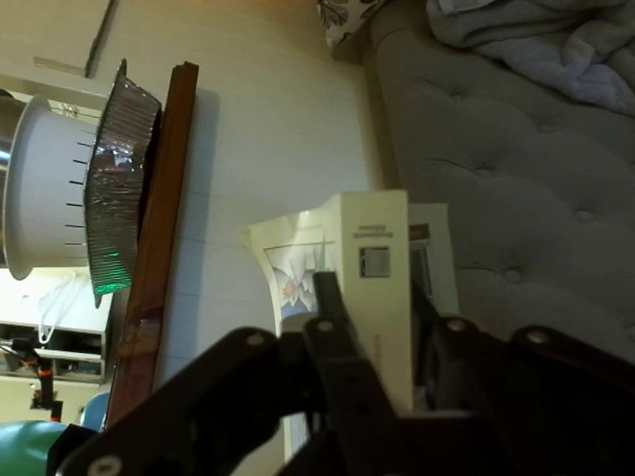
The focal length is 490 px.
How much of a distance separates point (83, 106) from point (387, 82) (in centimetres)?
49.1

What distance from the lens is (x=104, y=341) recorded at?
2795 millimetres

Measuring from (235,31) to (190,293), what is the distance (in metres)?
0.585

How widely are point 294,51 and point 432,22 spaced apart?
281mm

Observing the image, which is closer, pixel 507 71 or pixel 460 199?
pixel 460 199

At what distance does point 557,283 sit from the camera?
595 mm

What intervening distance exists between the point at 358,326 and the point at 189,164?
2.046ft

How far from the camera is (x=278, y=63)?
926 mm

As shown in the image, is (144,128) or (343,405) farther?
(144,128)

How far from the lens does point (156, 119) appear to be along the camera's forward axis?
65.0 cm

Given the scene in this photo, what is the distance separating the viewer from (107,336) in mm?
2783

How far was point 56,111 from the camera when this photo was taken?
2.389 ft

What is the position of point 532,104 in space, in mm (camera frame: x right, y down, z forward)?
(318, -199, 754)

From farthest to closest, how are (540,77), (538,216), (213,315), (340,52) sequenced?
1. (340,52)
2. (540,77)
3. (538,216)
4. (213,315)

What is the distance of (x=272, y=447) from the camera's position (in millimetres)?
532

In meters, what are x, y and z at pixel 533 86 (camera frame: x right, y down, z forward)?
(0.328, -0.232, 0.771)

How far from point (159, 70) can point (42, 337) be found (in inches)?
93.12

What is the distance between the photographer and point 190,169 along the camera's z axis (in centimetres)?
71.0

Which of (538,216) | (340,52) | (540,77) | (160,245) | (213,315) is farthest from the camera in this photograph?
(340,52)

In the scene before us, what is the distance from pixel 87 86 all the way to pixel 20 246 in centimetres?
27.4

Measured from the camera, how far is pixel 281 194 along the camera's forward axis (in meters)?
0.741

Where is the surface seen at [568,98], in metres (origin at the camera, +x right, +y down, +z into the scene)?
(0.373, -0.209, 0.759)

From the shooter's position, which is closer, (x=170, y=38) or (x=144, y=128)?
(x=144, y=128)
